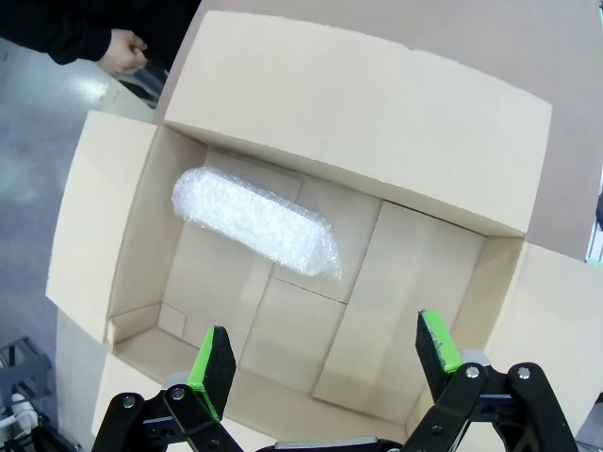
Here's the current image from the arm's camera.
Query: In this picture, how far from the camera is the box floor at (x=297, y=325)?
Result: 38.0 centimeters
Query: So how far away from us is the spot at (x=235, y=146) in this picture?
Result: 33.4 centimeters
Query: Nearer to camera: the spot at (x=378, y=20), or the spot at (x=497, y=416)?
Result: the spot at (x=497, y=416)
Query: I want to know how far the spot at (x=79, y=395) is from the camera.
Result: 151.9 centimeters
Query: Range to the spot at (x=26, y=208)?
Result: 157.4 centimeters
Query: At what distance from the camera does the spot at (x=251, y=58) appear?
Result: 27.6 centimeters
